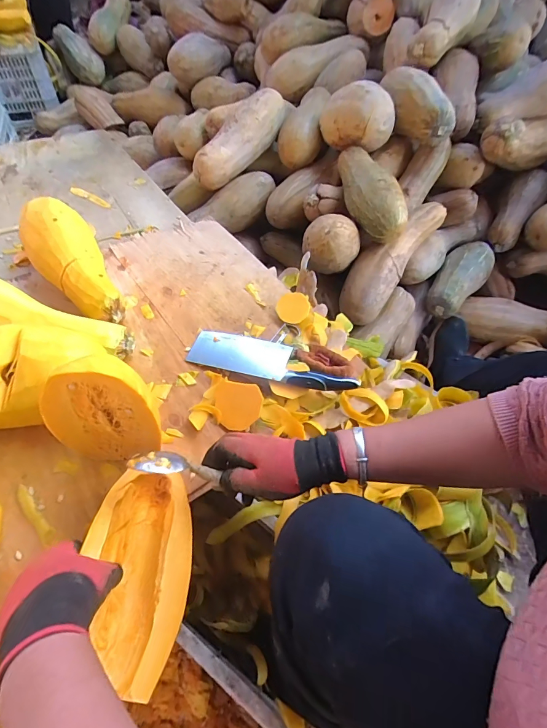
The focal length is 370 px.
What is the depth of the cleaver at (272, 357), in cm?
61.8
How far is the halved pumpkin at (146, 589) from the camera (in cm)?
42.3
